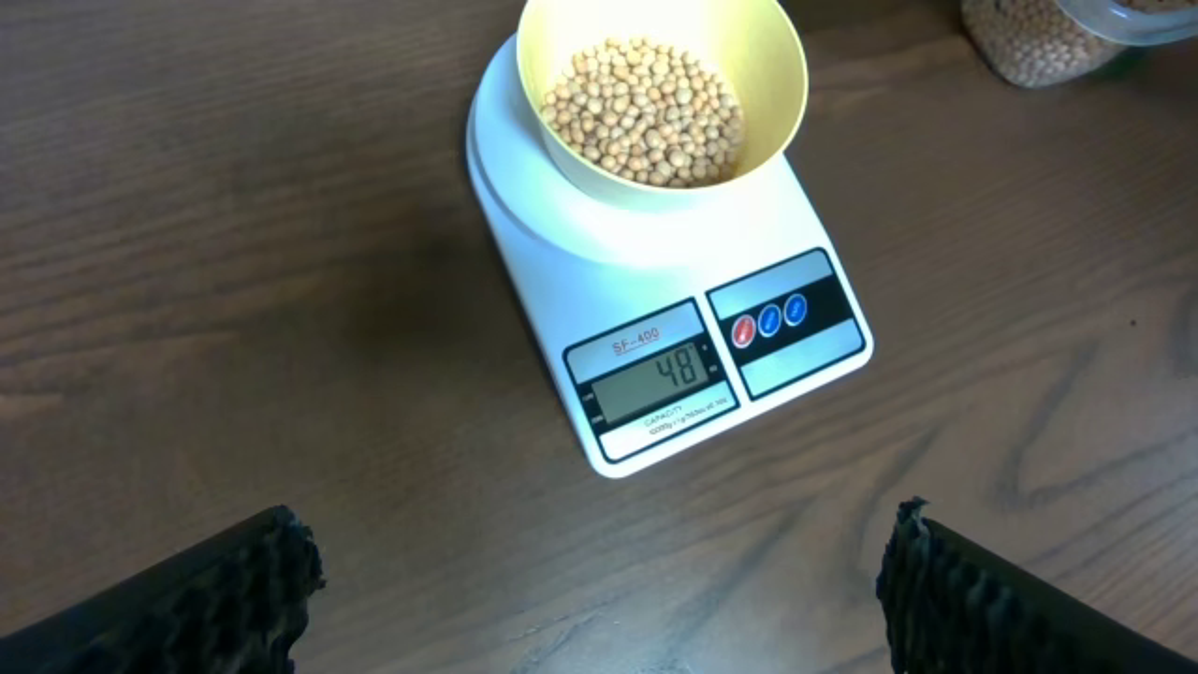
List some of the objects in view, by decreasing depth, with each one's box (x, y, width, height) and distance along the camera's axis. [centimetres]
- white digital kitchen scale: [466, 36, 408, 441], 27.6 cm
- beige soybean: [539, 37, 204, 152], 27.0 cm

